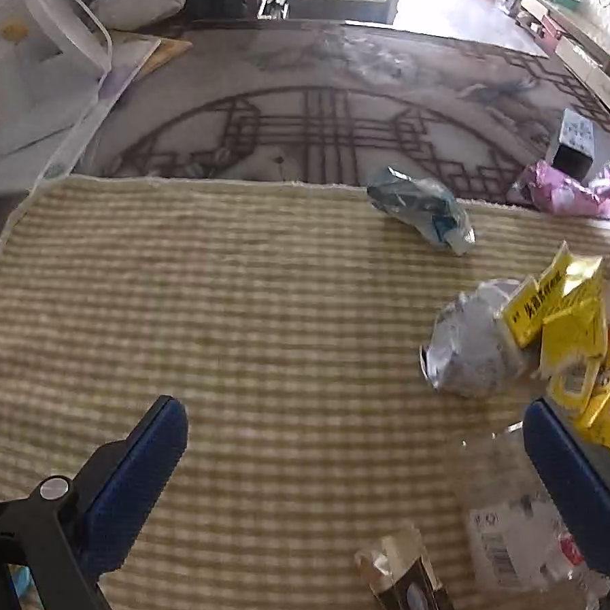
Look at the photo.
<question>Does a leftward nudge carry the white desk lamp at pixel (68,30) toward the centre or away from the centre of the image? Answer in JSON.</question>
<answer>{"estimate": "away from the centre"}</answer>
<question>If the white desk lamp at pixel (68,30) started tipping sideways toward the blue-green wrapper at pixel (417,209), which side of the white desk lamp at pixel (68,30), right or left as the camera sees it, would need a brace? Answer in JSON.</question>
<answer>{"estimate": "right"}</answer>
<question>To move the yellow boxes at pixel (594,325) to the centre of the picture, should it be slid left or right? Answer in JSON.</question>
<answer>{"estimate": "left"}</answer>
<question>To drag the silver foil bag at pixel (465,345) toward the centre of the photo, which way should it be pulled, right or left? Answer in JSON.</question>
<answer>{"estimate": "left"}</answer>
